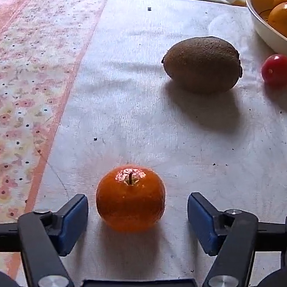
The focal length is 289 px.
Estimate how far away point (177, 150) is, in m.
0.196
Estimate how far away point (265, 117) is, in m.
0.219
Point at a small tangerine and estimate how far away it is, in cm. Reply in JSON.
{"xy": [130, 198], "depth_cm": 14.0}
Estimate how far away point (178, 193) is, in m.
0.175
